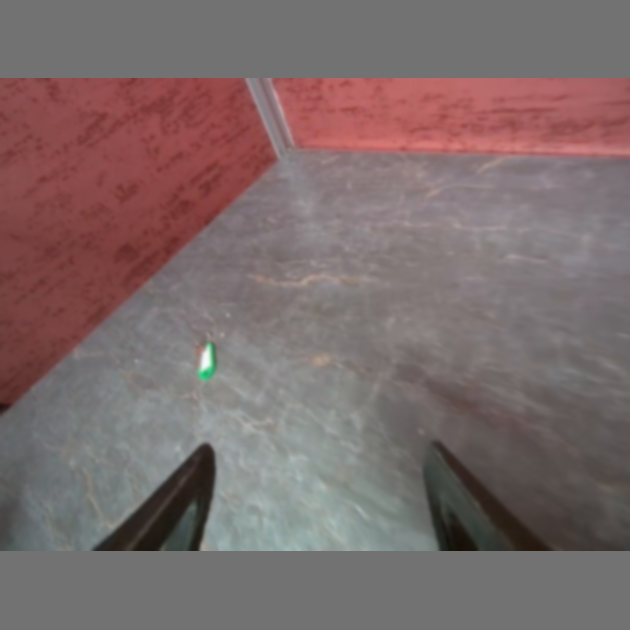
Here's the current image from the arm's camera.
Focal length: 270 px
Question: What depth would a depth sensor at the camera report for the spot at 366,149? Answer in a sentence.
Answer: The camera is separated from the spot at 366,149 by 0.459 m.

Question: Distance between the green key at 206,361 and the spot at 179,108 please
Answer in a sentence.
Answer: The estimated distance from the spot at 179,108 to the green key at 206,361 is 0.451 m.

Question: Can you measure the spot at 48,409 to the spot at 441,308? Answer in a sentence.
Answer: The distance of the spot at 48,409 from the spot at 441,308 is about 0.530 m.

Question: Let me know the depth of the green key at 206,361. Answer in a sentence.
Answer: The range from the camera to the green key at 206,361 is 0.319 m.

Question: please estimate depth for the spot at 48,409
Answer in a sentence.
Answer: As far as I can tell, the spot at 48,409 is 0.381 m from the camera.

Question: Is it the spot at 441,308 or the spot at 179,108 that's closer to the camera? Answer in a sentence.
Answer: Of the spot at 441,308 and the spot at 179,108, the shallower in depth is the spot at 441,308.

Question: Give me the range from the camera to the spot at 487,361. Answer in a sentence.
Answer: In camera coordinates, the spot at 487,361 has a depth of 0.210 m.

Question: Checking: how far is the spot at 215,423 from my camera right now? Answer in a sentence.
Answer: The range from the camera to the spot at 215,423 is 0.270 m.

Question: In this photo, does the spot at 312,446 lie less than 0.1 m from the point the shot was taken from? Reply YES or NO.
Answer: NO

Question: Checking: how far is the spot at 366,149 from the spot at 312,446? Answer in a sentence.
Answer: As the crow flies, the spot at 366,149 to the spot at 312,446 is 0.450 m.

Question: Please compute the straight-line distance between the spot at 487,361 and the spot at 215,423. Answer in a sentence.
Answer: The direct distance between the spot at 487,361 and the spot at 215,423 works out to 0.253 m.

